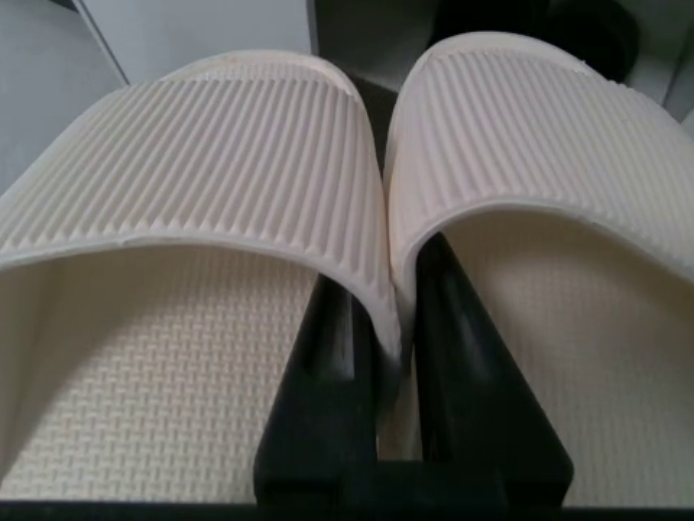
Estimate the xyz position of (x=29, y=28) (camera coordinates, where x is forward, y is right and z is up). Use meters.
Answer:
(1.062, -0.714, 0.523)

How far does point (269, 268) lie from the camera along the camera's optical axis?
126 millimetres

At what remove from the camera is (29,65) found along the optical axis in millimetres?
1019

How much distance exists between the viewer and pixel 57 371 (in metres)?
0.120

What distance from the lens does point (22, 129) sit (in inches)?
37.63

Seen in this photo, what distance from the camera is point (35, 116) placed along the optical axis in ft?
3.172

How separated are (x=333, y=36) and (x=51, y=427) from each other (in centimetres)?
47.1

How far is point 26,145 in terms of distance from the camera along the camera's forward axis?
937 millimetres

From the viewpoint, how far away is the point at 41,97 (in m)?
0.984

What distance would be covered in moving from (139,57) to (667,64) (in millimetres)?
554

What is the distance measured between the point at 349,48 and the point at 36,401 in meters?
0.449

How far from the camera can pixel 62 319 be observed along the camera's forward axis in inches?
4.83

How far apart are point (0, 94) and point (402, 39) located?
0.945 m

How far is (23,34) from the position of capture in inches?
41.64

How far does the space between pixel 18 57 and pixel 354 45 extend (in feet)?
3.079

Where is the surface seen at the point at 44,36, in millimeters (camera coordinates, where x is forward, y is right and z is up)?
(1049, -674, 497)

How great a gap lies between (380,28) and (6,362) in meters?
0.474

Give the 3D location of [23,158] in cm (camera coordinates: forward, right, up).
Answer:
(92.5, -63.2, 20.0)
